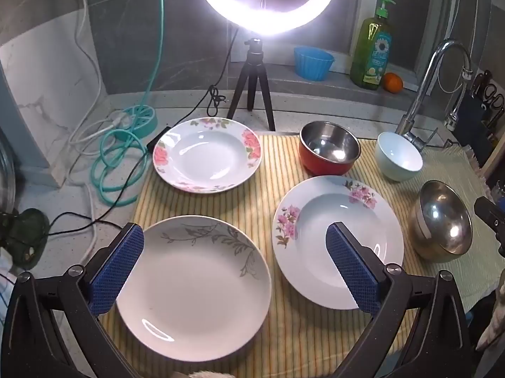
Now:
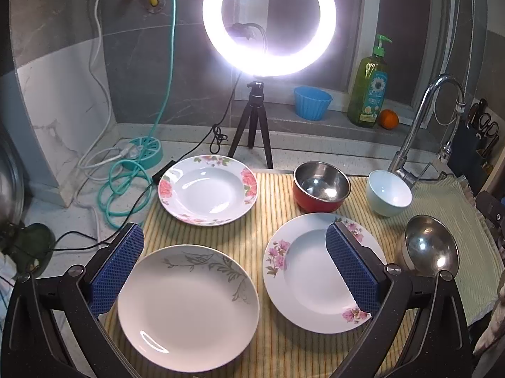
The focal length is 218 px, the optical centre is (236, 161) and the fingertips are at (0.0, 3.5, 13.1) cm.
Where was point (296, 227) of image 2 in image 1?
[305, 191]
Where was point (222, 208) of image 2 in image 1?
[223, 173]
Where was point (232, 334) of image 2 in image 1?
[242, 316]
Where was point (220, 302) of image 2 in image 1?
[227, 280]
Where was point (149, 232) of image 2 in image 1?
[146, 204]
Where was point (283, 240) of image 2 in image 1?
[292, 206]
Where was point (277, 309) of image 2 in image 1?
[290, 283]
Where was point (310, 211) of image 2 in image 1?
[318, 173]
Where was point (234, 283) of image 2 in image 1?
[241, 256]
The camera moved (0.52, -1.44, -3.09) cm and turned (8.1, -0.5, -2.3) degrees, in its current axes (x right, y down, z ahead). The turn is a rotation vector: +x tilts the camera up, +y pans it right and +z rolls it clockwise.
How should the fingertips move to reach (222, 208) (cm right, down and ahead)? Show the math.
Match in image 1: (223, 173)
Lens distortion: small
Without the rotation = (223, 173) rotated by (-8.1, 0.5, 2.3) degrees = (224, 204)
Shift in y = 204 - 208 = -4 px, too small to triangulate
Depth by eye: about 37.0 cm
Right of the camera = (x - centre x) * depth / focal length = (222 - 236) * 37.0 / 218 = -2.4 cm
Down from the camera = (y - centre y) * depth / focal length = (208 - 161) * 37.0 / 218 = 8.0 cm
From the fingertips = (right, down, depth) - fingertips = (-2.4, 8.0, 37.0) - (0.0, 3.5, 13.1) = (-2.4, 4.5, 23.9) cm
Between the fingers? no
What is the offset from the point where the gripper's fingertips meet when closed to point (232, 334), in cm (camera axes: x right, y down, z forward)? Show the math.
Match in image 1: (242, 316)
Lens distortion: too large to triangulate
Depth by eye: about 19.9 cm
Right of the camera: about -0.4 cm
Down from the camera: about 20.8 cm
From the fingertips = (right, down, depth) - fingertips = (-0.4, 20.8, 19.9) - (0.0, 3.5, 13.1) = (-0.4, 17.3, 6.8) cm
Between the fingers? no
